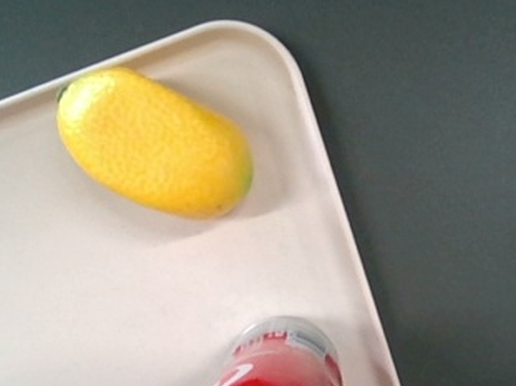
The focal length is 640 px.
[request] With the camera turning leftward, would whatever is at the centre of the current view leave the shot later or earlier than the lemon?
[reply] earlier
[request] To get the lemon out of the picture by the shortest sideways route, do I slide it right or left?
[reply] left
